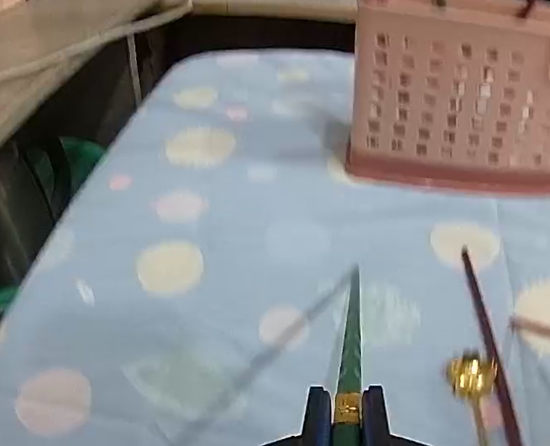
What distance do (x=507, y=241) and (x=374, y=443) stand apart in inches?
11.81

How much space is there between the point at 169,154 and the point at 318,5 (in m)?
0.33

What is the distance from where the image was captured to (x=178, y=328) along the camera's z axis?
0.31 metres

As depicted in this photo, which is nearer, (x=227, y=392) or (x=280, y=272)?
(x=227, y=392)

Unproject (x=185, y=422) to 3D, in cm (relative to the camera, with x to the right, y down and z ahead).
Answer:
(-5.0, 10.5, 25.8)

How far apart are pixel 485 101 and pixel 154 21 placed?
36.7 cm

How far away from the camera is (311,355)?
28.9 cm

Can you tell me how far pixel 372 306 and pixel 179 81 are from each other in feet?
1.19

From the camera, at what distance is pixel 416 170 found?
397 millimetres

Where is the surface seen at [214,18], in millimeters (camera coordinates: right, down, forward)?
(-92, -293, 699)

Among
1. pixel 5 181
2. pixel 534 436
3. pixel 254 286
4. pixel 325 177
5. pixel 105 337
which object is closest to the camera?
pixel 534 436

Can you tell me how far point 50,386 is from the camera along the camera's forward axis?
27.5cm

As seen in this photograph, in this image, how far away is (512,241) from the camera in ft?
1.15

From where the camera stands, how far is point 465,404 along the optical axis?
0.26 metres

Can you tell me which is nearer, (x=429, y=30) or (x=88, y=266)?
(x=429, y=30)

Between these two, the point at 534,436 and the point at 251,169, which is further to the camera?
the point at 251,169

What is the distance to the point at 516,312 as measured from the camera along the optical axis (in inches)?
11.92

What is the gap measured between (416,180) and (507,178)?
7.6cm

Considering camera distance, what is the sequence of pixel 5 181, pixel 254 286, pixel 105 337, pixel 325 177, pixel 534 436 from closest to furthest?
pixel 534 436 < pixel 105 337 < pixel 254 286 < pixel 325 177 < pixel 5 181

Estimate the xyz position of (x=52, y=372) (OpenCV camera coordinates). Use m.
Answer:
(-0.137, 0.086, 0.282)

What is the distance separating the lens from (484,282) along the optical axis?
32.3 cm

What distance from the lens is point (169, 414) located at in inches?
10.32

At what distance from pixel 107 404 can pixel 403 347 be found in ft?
0.57
